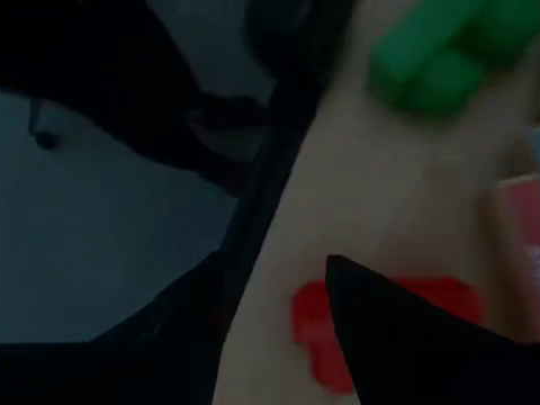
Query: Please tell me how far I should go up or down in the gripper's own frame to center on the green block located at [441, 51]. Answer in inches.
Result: Up: 2.4 in.
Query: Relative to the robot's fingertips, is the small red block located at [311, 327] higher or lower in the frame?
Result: Lower.
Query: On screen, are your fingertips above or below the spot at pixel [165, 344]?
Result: Above.
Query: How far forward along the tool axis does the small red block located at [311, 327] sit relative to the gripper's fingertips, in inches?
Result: 0.6 in.
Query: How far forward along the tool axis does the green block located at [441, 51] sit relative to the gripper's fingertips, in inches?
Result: 2.1 in.
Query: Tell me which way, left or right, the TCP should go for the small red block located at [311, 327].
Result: Right.
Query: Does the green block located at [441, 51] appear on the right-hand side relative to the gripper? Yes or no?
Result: Yes.
